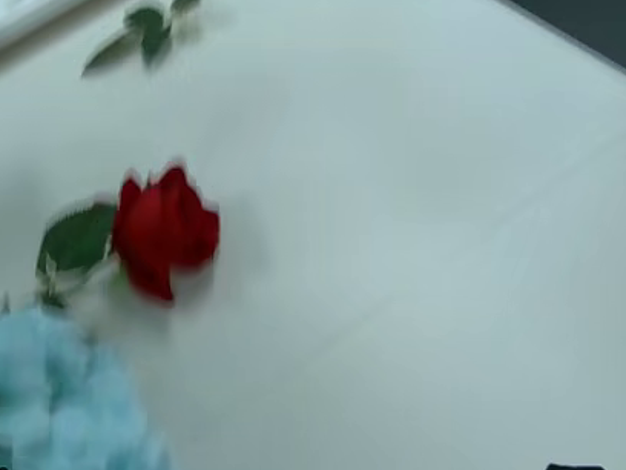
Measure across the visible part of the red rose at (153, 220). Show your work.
Real size ≈ 7.8 cm
Endpoints: (124, 183), (191, 269)
Size in the image = √((191 - 124)² + (269 - 183)²) = 109 px
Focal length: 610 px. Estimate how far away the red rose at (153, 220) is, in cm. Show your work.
Depth = focal length · real size / size in the image = 610 · 7.8 / 109 = 43.7 cm
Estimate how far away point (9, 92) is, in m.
0.648
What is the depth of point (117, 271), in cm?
47.0
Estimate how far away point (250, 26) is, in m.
0.598
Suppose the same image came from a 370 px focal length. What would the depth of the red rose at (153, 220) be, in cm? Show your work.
Depth = focal length · real size / size in the image = 370 · 7.8 / 109 = 26.5 cm
